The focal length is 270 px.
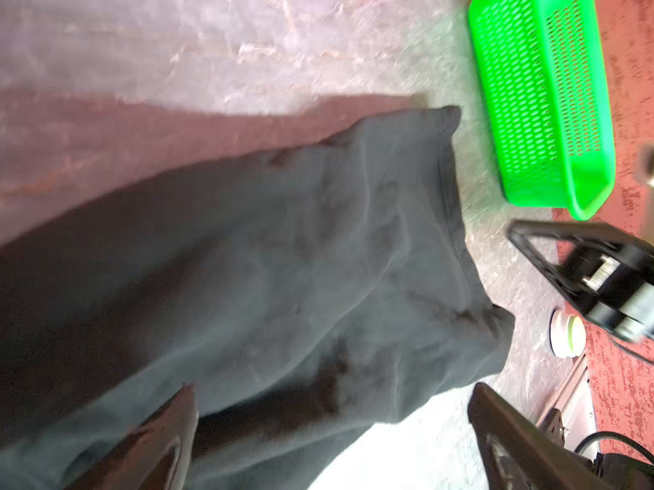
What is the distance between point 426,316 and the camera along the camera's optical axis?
266 mm

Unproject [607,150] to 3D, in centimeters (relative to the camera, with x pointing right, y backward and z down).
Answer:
(50.6, -48.3, -15.9)

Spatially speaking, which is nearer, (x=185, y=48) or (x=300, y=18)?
(x=185, y=48)

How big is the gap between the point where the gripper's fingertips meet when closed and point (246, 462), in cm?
10.8

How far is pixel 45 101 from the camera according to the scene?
157 millimetres

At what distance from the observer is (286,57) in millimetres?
241

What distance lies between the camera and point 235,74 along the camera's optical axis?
0.216 m

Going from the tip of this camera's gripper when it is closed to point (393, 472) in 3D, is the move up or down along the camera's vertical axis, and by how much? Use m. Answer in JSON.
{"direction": "down", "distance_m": 0.170}

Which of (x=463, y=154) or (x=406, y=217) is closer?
(x=406, y=217)

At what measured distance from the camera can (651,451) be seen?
1.883ft

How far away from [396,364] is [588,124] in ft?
1.897

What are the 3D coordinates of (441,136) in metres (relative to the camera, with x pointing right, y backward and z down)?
(0.132, -0.313, -0.117)

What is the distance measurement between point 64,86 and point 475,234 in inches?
17.38

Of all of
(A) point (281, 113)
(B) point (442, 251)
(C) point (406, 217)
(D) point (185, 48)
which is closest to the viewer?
(D) point (185, 48)

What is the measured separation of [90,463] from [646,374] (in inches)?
35.39

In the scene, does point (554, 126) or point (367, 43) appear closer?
point (367, 43)

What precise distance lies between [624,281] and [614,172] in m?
0.416

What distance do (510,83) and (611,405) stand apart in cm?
71.7

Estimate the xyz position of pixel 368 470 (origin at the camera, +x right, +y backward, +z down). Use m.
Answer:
(0.041, -0.267, 0.204)

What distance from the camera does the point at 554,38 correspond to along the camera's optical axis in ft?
1.599

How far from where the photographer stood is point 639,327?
0.658 feet

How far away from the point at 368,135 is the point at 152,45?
0.550 feet

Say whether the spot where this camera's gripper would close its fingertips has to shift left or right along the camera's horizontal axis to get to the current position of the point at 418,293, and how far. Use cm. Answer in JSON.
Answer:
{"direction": "right", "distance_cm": 8.7}

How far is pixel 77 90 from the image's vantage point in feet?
0.541

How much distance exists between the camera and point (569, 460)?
0.203ft

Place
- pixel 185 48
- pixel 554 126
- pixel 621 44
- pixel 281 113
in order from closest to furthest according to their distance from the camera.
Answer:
1. pixel 185 48
2. pixel 281 113
3. pixel 554 126
4. pixel 621 44

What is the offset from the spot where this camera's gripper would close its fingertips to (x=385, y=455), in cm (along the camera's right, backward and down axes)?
(5.8, -18.6, 14.9)
